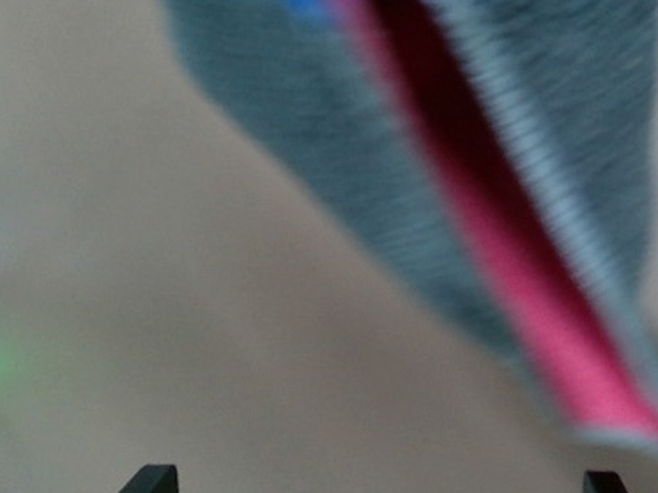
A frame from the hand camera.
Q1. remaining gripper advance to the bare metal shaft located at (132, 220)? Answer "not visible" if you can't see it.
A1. not visible

Q2. Does this frame include the cloth? Yes or no?
A2. Yes.

